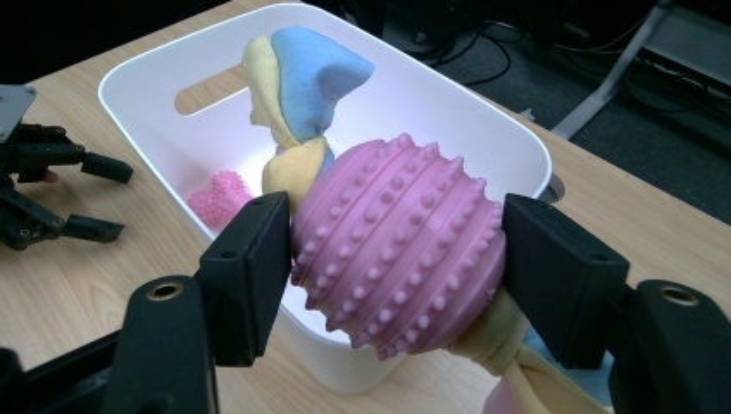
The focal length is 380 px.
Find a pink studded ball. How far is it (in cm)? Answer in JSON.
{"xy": [399, 237], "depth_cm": 7.2}
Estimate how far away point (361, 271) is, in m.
0.07
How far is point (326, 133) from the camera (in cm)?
39.9
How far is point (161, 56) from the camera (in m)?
0.27
